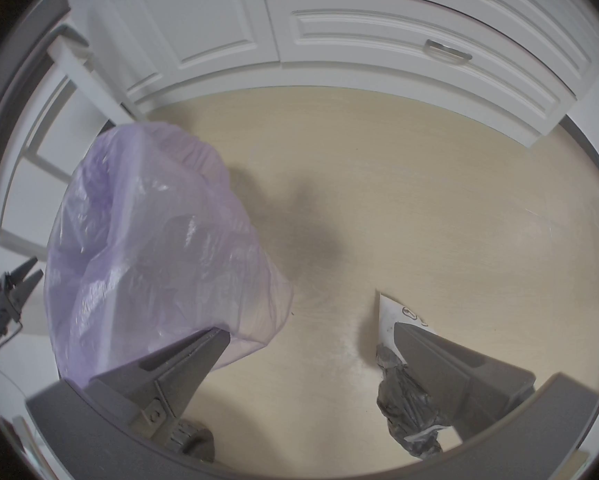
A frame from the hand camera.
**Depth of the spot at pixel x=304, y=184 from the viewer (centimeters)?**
33.1 centimeters.

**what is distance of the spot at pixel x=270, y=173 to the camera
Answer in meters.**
0.352 meters.

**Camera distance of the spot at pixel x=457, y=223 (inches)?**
10.3 inches.

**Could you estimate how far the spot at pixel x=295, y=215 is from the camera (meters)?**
0.318 meters.

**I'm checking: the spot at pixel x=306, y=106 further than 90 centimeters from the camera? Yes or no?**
No.

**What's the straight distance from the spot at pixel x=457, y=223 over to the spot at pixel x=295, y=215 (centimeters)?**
30.4 centimeters.

